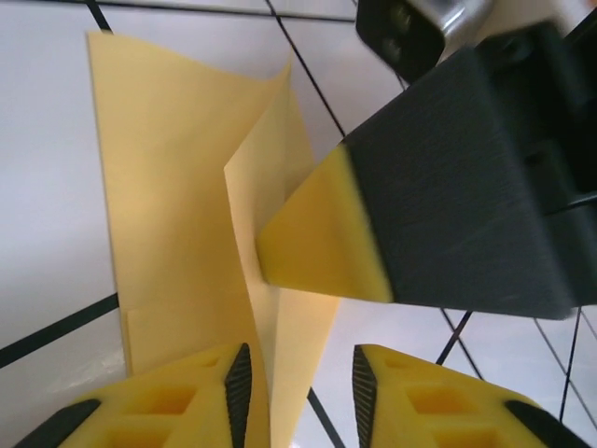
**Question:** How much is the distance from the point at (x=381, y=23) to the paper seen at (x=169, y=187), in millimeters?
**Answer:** That's roughly 100 mm.

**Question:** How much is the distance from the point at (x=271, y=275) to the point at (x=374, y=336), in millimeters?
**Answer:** That's roughly 81 mm.

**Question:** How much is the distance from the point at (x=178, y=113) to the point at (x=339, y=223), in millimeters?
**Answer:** That's roughly 89 mm.

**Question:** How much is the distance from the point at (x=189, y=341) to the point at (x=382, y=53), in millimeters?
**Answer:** That's roughly 131 mm.

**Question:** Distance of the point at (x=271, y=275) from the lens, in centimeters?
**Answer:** Roughly 10.0 cm.

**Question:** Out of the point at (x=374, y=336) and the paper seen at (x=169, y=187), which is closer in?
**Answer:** The nearer one is the paper seen at (x=169, y=187).

